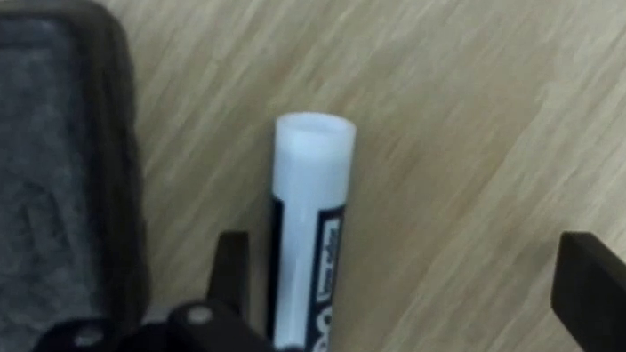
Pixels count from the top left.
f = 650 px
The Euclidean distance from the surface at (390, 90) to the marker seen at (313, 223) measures 0.037 m.
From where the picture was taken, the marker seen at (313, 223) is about 0.149 m away.
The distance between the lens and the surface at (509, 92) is 0.159 m.
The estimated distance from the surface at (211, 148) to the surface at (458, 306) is 0.079 m.
